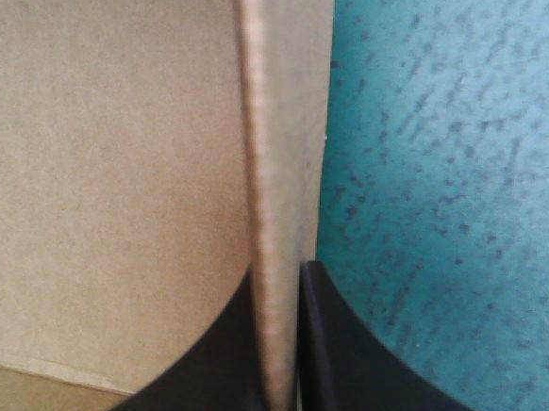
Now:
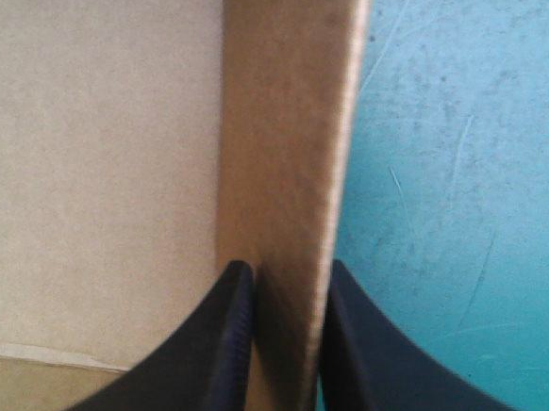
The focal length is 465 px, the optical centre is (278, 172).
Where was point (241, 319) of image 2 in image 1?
on the gripper
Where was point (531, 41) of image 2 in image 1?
out of view
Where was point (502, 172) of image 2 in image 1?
out of view
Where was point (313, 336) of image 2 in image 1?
moved
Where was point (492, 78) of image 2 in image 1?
out of view
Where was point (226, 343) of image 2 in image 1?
on the gripper
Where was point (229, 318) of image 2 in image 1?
on the gripper
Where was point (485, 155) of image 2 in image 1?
out of view
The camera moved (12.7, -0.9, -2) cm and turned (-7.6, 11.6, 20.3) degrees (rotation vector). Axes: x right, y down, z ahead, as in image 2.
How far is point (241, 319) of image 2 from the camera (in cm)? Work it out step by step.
Same point in image 1: it moves with the camera, so can't triangulate
Depth: about 9.5 cm
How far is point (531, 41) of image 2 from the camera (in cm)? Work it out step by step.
Same point in image 1: out of view, so can't triangulate
Depth: about 17.4 cm
